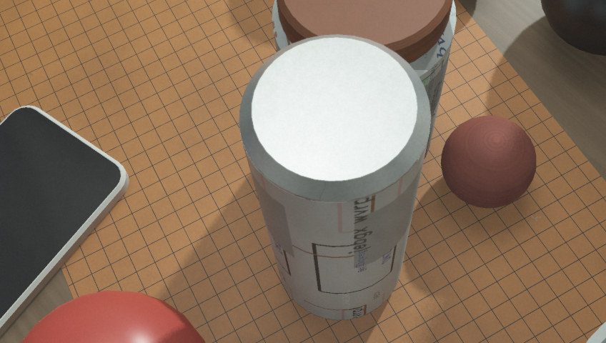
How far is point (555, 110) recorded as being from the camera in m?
0.35

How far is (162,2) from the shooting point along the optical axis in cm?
38.7

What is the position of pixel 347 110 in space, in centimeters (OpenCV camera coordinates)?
(1.2, -1.7, 19.7)

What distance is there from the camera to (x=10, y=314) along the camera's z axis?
1.018 ft

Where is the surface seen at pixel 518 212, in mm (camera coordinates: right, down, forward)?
(96, 18, 324)

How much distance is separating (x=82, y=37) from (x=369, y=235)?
0.23m

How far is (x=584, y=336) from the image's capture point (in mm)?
299

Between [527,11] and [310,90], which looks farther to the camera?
[527,11]

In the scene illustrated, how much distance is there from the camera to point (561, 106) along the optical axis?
346 mm

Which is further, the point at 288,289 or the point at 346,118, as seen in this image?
the point at 288,289

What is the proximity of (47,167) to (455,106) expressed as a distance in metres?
0.19

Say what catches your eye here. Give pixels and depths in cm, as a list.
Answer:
- can (336,167): 19.0 cm

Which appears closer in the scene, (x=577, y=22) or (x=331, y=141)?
(x=331, y=141)

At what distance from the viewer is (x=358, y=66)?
0.667 ft

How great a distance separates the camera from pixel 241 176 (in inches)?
13.38

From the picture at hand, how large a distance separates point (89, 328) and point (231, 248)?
0.09 meters

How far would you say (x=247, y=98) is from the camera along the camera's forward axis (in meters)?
0.20

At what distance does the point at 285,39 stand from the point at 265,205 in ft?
0.22
